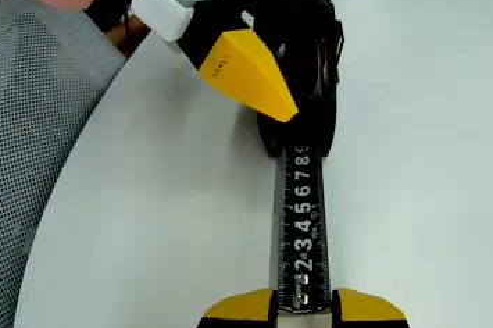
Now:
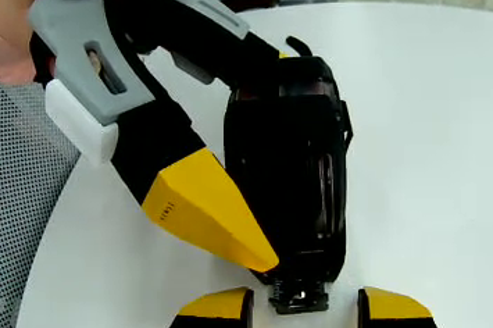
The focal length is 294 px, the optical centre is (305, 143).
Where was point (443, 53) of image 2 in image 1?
[440, 13]
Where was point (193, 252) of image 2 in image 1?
[213, 148]
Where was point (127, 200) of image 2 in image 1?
[156, 114]
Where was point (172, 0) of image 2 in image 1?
out of view
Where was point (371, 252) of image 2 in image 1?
[361, 151]
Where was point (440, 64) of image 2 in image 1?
[436, 21]
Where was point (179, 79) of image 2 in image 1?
hidden
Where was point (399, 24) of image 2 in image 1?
out of view
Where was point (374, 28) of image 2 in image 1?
out of view
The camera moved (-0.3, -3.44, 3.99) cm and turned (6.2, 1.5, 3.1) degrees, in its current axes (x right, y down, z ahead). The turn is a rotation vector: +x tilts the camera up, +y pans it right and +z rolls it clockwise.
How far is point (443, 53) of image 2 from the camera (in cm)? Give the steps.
In image 1: (440, 13)
Lens distortion: too large to triangulate
Depth: about 29.4 cm
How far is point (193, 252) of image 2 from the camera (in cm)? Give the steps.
In image 1: (213, 148)
Lens distortion: too large to triangulate
Depth: about 15.1 cm
